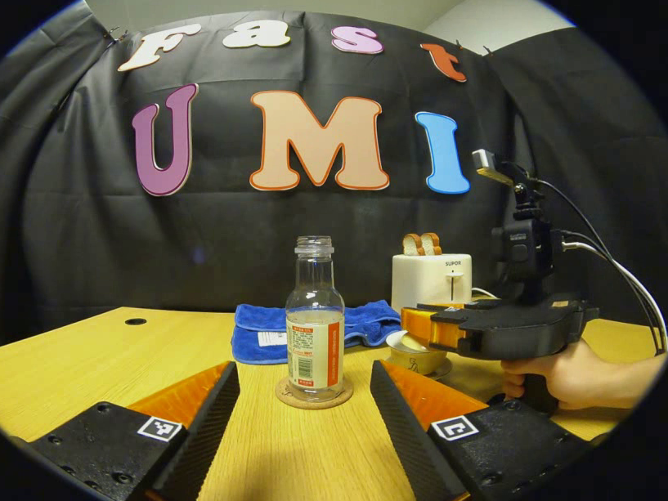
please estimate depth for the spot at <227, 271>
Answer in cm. 61.9
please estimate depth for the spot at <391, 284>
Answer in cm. 68.2
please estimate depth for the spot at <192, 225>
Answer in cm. 58.4
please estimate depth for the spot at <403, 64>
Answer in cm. 67.0
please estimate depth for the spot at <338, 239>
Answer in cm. 65.1
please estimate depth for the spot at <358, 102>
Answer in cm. 63.5
